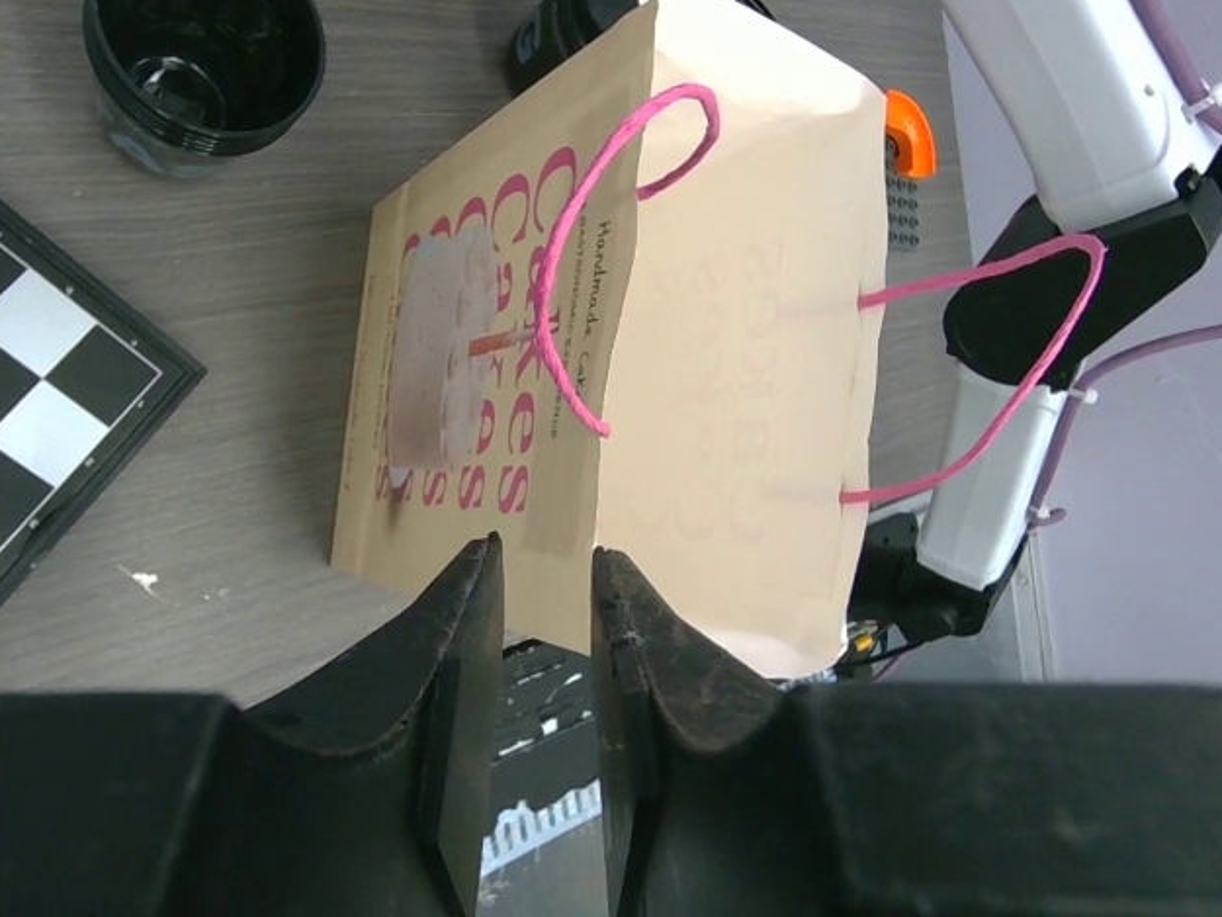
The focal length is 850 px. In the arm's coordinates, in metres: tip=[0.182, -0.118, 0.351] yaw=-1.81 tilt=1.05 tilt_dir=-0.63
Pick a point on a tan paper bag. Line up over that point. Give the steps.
Tan paper bag: pixel (714, 339)
Spot straight below the gripper: (183, 521)
Offset right in the picture ≈ 0.187 m
Offset up in the picture ≈ 0.083 m
Picture right, in the arm's axes = (cos(yaw), sin(yaw)) = (cos(-1.81), sin(-1.81)) = (-0.237, -0.972)
Picture up, in the arm's axes = (-sin(yaw), cos(yaw)) = (0.972, -0.237)
Move = offset right × picture right + offset up × picture up = 0.187 × (-0.237, -0.972) + 0.083 × (0.972, -0.237) = (0.036, -0.201) m
Goal = tip + move = (0.182, -0.118) + (0.036, -0.201) = (0.218, -0.319) m
Length of the move = √(0.036² + (-0.201)²) = 0.204 m
Already lined up (within 0.02 m)? 0.204 ≥ 0.02, so no
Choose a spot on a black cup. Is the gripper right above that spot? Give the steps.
Black cup: pixel (202, 45)
Spot straight below the gripper: (183, 521)
Offset right in the picture ≈ -0.006 m (measured in the arm's xy plane; from this camera angle, the point appears right of the landing spot)
Offset up in the picture ≈ 0.228 m
Picture right, in the arm's axes = (cos(yaw), sin(yaw)) = (cos(-1.81), sin(-1.81)) = (-0.237, -0.972)
Picture up, in the arm's axes = (-sin(yaw), cos(yaw)) = (0.972, -0.237)
Move = offset right × picture right + offset up × picture up = -0.006 × (-0.237, -0.972) + 0.228 × (0.972, -0.237) = (0.223, -0.048) m
Goal = tip + move = (0.182, -0.118) + (0.223, -0.048) = (0.405, -0.166) m
Length of the move = √(0.223² + (-0.048)²) = 0.228 m
Lined up (within 0.02 m)? 0.228 ≥ 0.02, so no
